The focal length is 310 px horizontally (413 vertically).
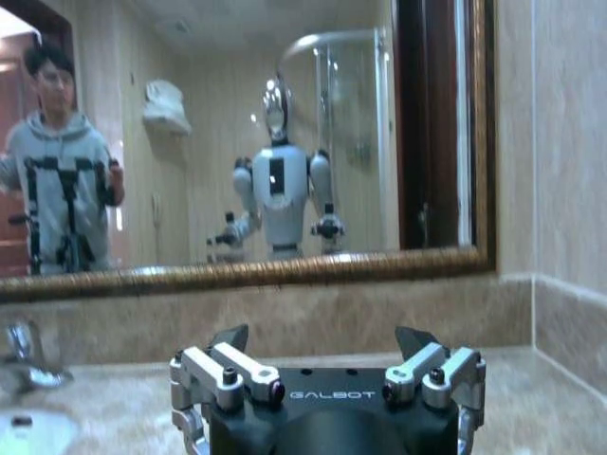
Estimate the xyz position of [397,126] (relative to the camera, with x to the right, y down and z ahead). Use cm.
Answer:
(53.7, -47.7, 180.3)

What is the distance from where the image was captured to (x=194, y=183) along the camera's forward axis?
10.522 ft

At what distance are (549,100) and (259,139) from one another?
2542 mm

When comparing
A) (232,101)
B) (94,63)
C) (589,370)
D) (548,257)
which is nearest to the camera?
(589,370)

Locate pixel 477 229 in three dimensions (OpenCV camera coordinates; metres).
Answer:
(0.374, -0.009, 0.671)

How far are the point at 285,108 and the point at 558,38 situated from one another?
3.151 feet

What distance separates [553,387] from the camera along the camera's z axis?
1.818 ft

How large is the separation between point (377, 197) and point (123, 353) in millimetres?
2045

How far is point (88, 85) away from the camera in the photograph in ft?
7.269

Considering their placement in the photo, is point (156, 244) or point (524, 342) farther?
point (156, 244)

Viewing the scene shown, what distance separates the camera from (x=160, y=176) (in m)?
2.728

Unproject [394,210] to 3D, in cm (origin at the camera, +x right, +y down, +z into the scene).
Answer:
(64.2, -13.3, 225.6)

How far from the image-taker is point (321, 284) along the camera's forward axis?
2.325ft

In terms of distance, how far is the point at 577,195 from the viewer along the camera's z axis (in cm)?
57.0

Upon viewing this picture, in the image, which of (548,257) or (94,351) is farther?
(94,351)

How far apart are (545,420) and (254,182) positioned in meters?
1.357

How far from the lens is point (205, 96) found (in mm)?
3199

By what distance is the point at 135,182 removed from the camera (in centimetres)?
235.9

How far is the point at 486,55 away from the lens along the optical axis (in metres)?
0.656

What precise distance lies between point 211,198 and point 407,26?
223.2 cm

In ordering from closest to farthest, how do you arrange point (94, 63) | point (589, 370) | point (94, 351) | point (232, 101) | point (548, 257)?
point (589, 370) < point (548, 257) < point (94, 351) < point (94, 63) < point (232, 101)

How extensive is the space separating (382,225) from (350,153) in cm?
52.7

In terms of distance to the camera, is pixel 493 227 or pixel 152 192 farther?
pixel 152 192
